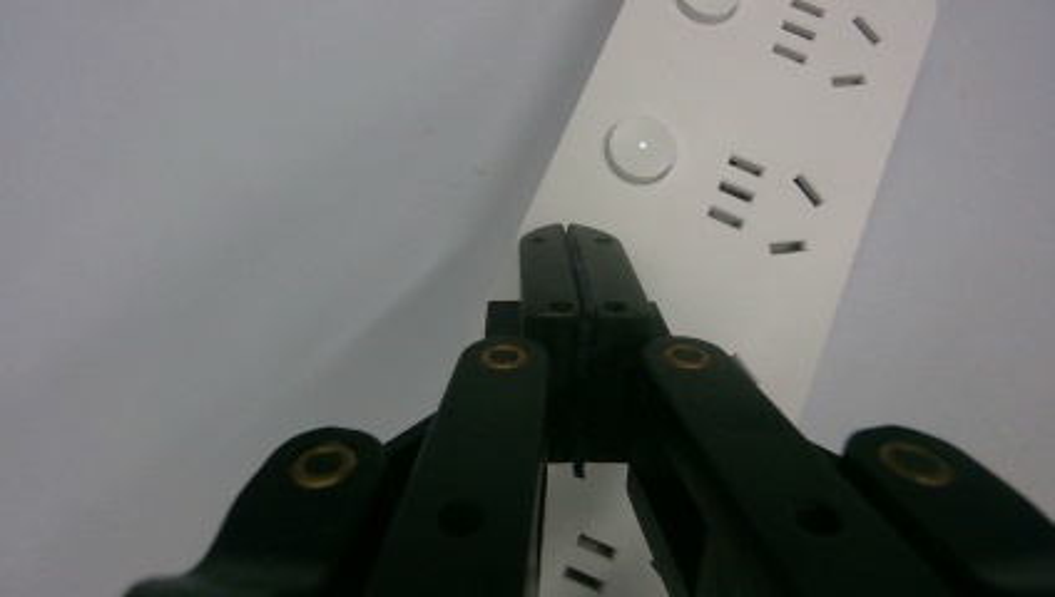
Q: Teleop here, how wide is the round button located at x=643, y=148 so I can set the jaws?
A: 15 mm
